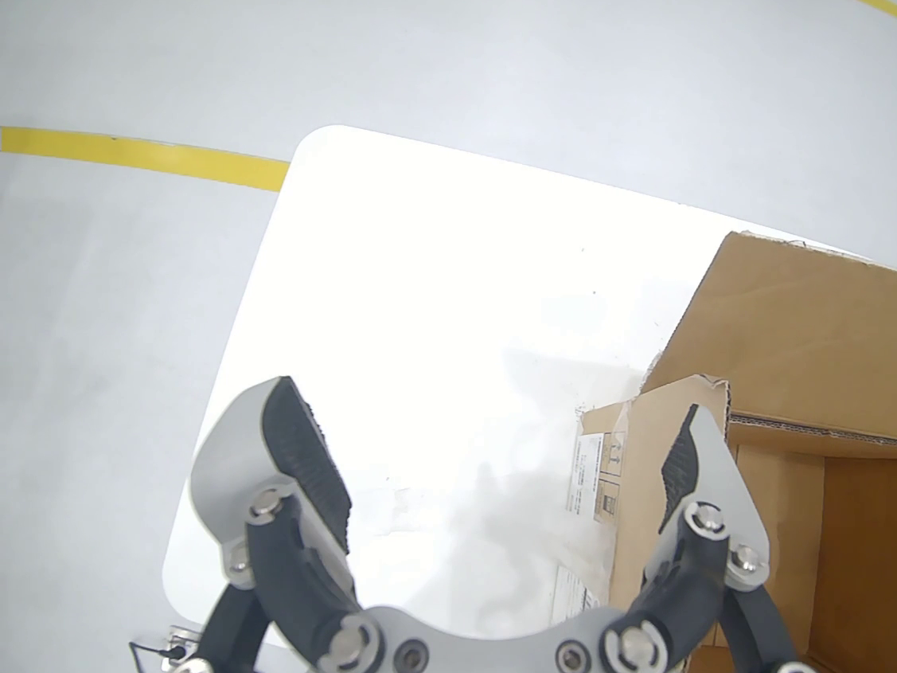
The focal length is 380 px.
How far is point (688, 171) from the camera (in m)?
1.15
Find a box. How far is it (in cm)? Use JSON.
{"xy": [875, 385], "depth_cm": 23.1}
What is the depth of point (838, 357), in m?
0.22
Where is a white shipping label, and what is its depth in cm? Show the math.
Location: (582, 499)
Edges: (580, 515), (590, 434)
Span in pixels = √((590 - 580)² + (515 - 434)²) = 82 px
True span ≈ 8.2 cm
Distance = focal length × true span / span in pixels = 380 × 8.2 / 82 = 38.0 cm
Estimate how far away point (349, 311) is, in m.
0.43
